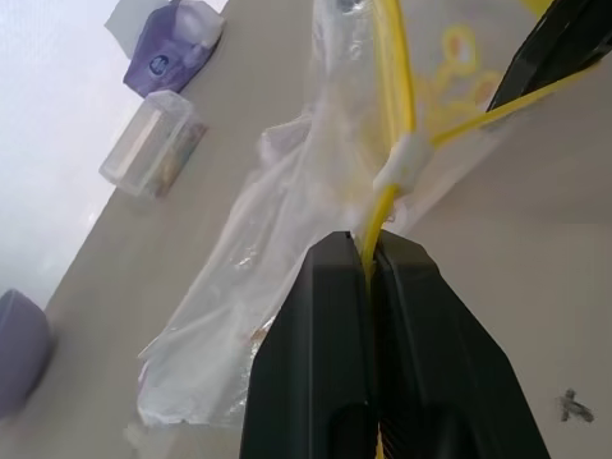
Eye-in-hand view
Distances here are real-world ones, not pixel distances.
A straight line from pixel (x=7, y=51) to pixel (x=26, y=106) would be 0.085 metres long.
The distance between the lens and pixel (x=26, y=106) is 0.796 metres.
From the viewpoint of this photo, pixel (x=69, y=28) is 0.784 metres away.
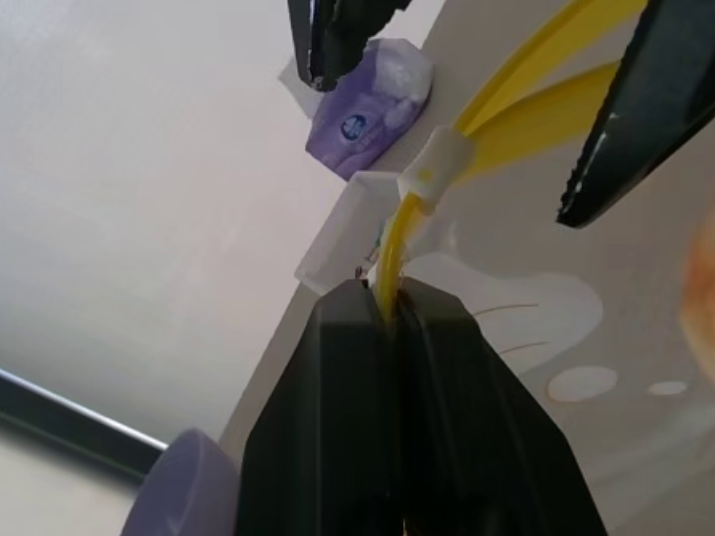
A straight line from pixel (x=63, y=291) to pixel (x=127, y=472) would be 0.244 metres long.
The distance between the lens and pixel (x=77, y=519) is 0.787 metres.
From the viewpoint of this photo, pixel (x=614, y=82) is 0.075 metres away.
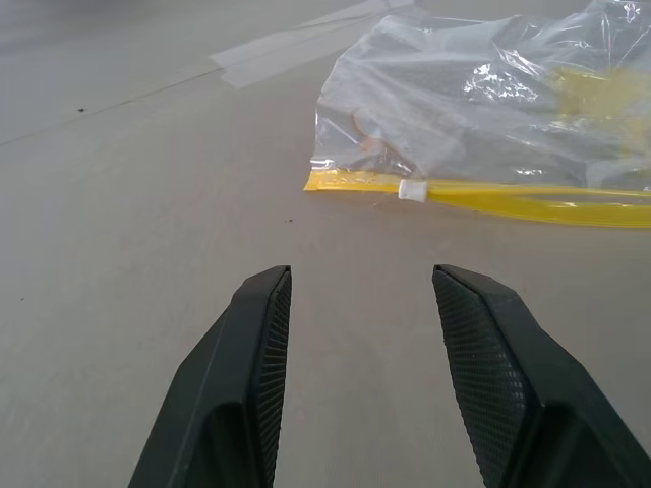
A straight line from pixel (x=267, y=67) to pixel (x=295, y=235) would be 0.155 metres long.
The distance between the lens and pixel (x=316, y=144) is 0.217 metres.
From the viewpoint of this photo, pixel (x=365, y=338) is 0.133 metres away.
